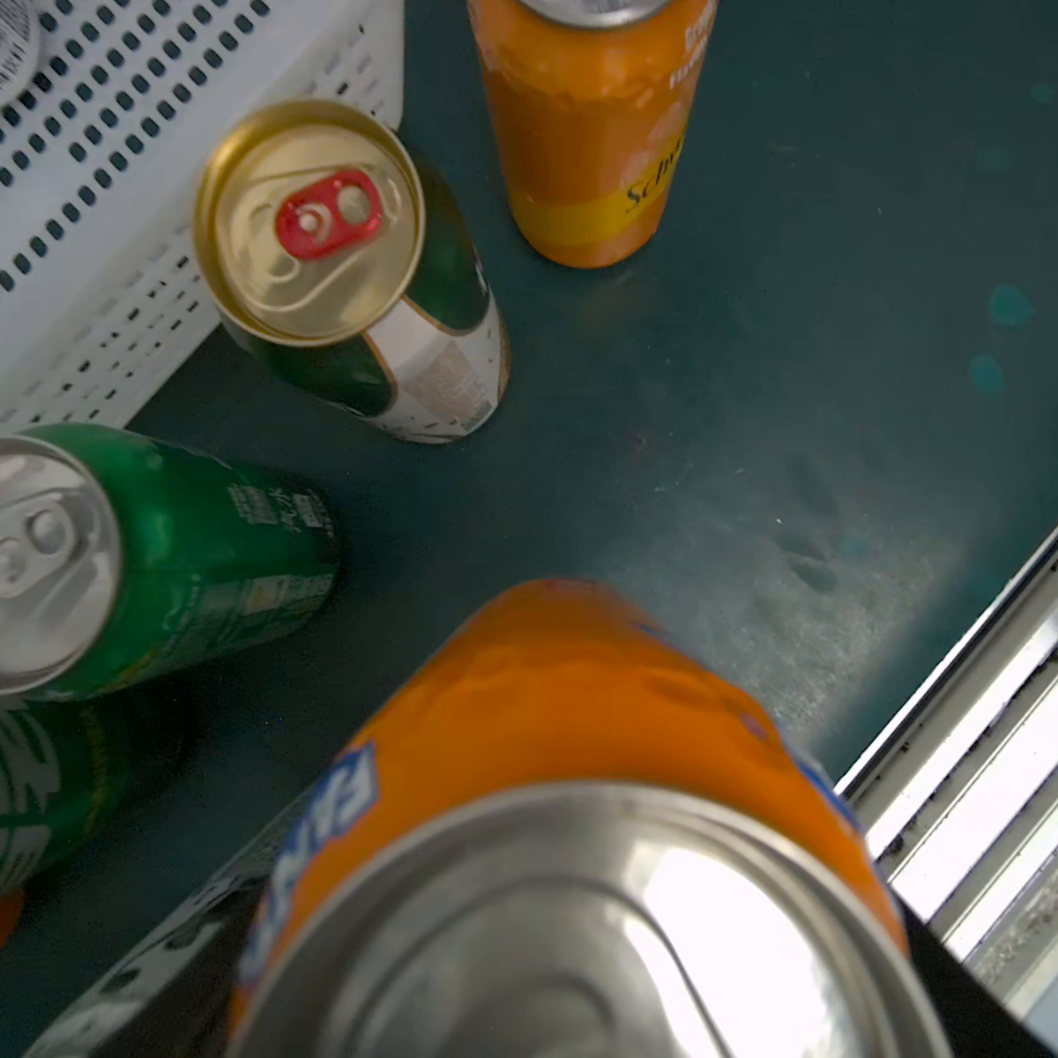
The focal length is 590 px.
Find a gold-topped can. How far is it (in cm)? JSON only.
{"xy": [333, 240], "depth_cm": 13.4}
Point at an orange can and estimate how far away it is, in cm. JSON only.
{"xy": [592, 68], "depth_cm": 14.0}
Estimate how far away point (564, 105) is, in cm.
14.9
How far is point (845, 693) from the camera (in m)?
0.243
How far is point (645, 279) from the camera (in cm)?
24.9
